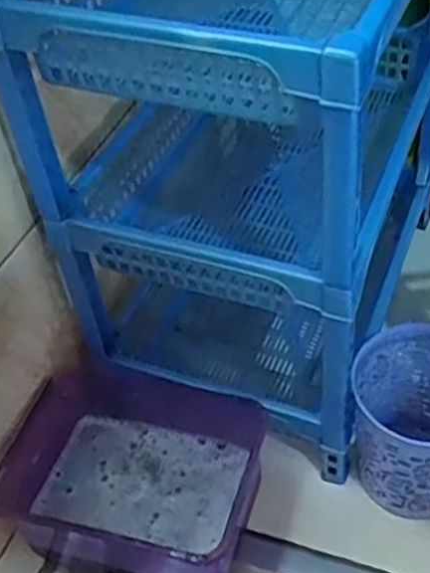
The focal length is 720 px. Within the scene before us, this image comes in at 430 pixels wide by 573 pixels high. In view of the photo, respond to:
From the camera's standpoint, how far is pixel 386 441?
1.914 ft

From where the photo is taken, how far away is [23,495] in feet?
2.054

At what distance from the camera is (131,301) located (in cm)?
80.3

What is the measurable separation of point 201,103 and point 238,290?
0.566 feet

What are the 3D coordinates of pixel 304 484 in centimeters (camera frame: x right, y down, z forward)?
(8.7, 19.2, 70.8)

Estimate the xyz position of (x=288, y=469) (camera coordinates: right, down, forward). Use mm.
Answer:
(72, 178, 711)

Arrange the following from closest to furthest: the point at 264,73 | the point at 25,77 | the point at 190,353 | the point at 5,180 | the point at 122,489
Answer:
the point at 264,73 → the point at 25,77 → the point at 5,180 → the point at 122,489 → the point at 190,353

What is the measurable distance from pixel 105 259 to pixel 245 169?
18.0 cm

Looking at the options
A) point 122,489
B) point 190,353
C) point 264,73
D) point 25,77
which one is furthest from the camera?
point 190,353

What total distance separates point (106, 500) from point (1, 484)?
99mm

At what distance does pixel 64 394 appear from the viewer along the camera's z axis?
706 mm

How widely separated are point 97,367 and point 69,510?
0.436 ft

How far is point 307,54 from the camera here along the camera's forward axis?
38.1 centimetres

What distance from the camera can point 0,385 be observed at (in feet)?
2.045

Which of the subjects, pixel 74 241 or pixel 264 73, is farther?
pixel 74 241

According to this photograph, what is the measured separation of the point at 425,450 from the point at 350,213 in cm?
22.1

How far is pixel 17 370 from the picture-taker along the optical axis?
64.0 cm

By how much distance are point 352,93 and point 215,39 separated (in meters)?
0.084

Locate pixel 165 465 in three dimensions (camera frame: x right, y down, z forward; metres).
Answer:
(-0.045, 0.166, 0.686)

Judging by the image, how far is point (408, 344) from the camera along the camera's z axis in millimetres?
655

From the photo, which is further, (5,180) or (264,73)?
(5,180)

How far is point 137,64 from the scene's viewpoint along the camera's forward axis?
44.9 cm

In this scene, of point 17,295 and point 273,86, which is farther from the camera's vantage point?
point 17,295
